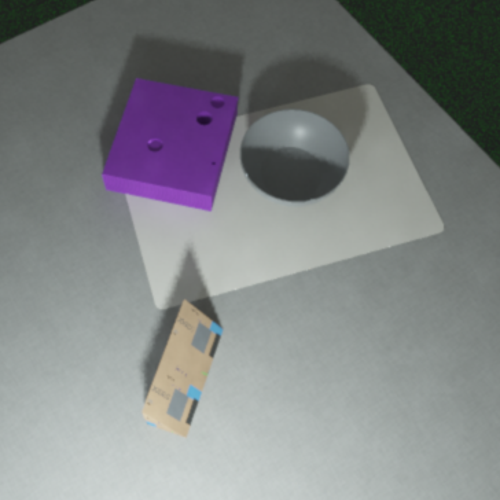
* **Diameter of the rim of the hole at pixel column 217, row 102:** 2.1 centimetres
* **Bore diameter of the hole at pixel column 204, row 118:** 2.4 centimetres
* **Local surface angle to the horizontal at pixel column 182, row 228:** 0 degrees
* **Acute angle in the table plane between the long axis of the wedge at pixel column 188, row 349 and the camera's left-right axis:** 73 degrees
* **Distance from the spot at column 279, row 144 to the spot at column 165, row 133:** 17.1 centimetres
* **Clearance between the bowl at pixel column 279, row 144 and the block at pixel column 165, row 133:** 2.3 centimetres
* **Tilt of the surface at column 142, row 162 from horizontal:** 0 degrees
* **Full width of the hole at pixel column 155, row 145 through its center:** 2.2 centimetres
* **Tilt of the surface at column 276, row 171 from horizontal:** 0 degrees
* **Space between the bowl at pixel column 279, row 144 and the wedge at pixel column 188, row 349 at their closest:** 18.4 centimetres
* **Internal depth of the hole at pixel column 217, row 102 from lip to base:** 0.6 centimetres
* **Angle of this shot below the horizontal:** 66 degrees
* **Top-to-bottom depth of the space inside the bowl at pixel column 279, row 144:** 5.0 centimetres
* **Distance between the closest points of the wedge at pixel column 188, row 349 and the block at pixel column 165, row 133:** 16.0 centimetres
